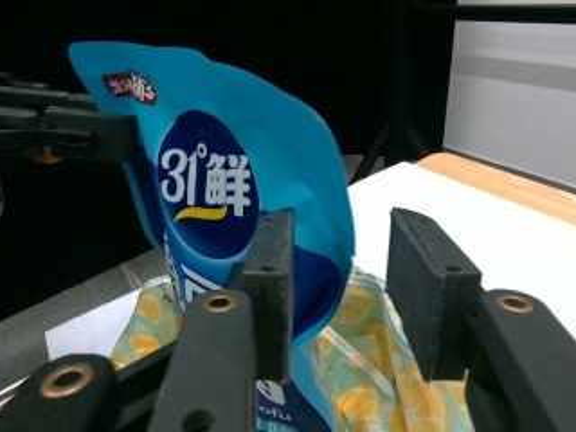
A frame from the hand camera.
Q1. In this image, which is closer: the spot at pixel <497, 74> or the pouch at <225, 189>?
A1. Looking at the spot at pixel <497, 74> and the pouch at <225, 189>, the camera sits closer to the pouch at <225, 189>.

